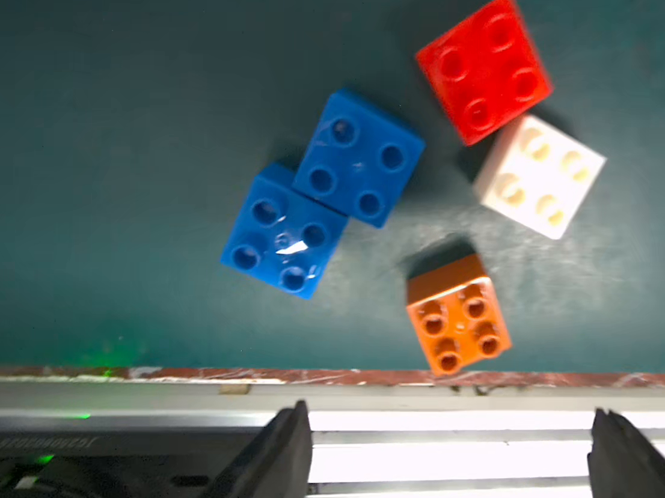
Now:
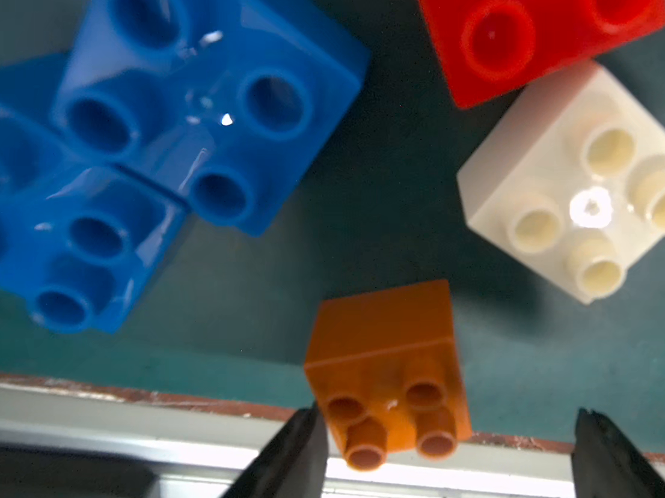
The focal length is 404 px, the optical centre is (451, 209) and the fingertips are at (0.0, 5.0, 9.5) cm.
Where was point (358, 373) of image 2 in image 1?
[438, 304]
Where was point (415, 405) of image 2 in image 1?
[473, 318]
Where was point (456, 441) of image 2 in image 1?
[501, 342]
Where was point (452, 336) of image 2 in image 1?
[487, 274]
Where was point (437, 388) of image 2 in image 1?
[484, 304]
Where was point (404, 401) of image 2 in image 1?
[467, 318]
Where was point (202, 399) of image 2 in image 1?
[334, 373]
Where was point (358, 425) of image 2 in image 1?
[441, 337]
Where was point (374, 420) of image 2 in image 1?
[450, 336]
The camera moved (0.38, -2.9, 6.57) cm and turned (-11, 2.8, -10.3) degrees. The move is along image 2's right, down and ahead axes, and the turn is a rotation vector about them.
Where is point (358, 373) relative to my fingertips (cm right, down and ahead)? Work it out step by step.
Match in image 1: (438, 304)
Lens distortion: small
Without the rotation = (438, 304) rotated by (11, -2.8, 10.3) degrees = (409, 220)
Parallax in y = 220 - 373 = -153 px
Pixels from centre = 220 - 209 = 11 px
Depth = (focal length · move down - pixels from centre · move ahead) / parallax = (404 · (-2.9) - 11 · 6.57) / (-153) = (-1171.6 - 72.27) / (-153) = -1243.87 / (-153) = 8.1 cm
Right of the camera ≈ -1.9 cm
Down from the camera ≈ 3.1 cm
Offset = (right, down, depth) - fingertips = (-1.9, 3.1, 8.1) - (0.0, 5.0, 9.5) = (-1.9, -1.9, -1.4) cm
Would closing now pinch that exact spot? no
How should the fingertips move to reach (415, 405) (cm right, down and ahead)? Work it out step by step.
Match in image 1: (473, 318)
Lens distortion: small
Without the rotation = (473, 318) rotated by (11, -2.8, 10.3) degrees = (441, 239)
Parallax in y = 239 - 405 = -166 px
Pixels from centre = 239 - 209 = 30 px
Depth = (focal length · move down - pixels from centre · move ahead) / parallax = (404 · (-2.9) - 30 · 6.57) / (-166) = (-1171.6 - 197.1) / (-166) = -1368.7 / (-166) = 8.2 cm
Right of the camera ≈ -0.7 cm
Down from the camera ≈ 3.8 cm
Offset = (right, down, depth) - fingertips = (-0.7, 3.8, 8.2) - (0.0, 5.0, 9.5) = (-0.7, -1.2, -1.3) cm
Would closing now pinch that exact spot? maybe
